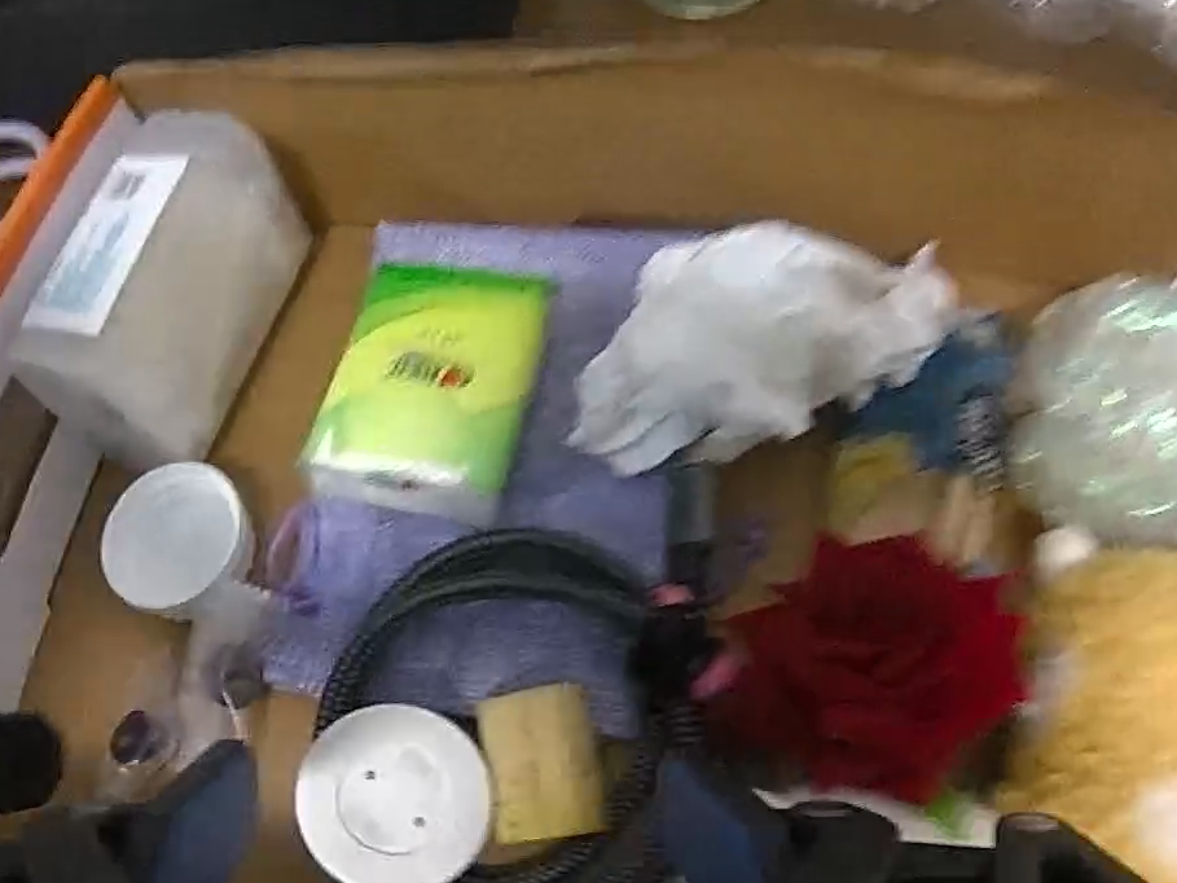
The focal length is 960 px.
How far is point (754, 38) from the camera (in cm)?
30.8
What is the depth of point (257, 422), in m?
0.27
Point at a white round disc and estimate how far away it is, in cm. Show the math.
Pixel: (394, 815)
Edges: (294, 802), (491, 802)
Apparent size = 491 - 294 = 197 px
Real size ≈ 4.1 cm
Depth = focal length * real size / apparent size = 960 * 4.1 / 197 = 20.0 cm
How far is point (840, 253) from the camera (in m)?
0.21
